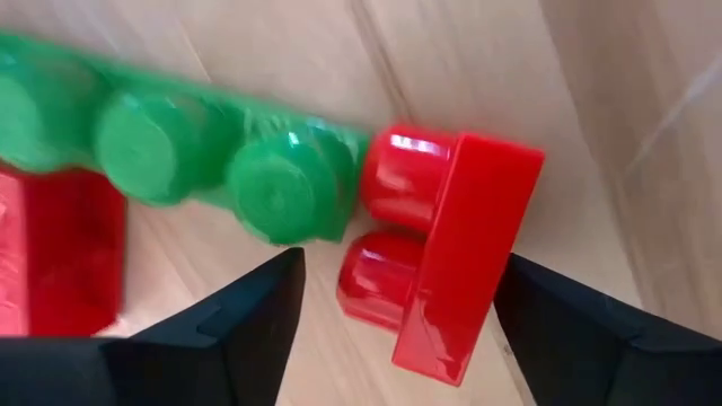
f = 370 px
(1) Is the target, the long green studded brick located at (169,142), left or right of where the fingers are?
Solution: Left
(2) How distant is the small red two-stud plastic brick located at (452,254) from the gripper fingertips in cm?
Solution: 3.3 centimetres
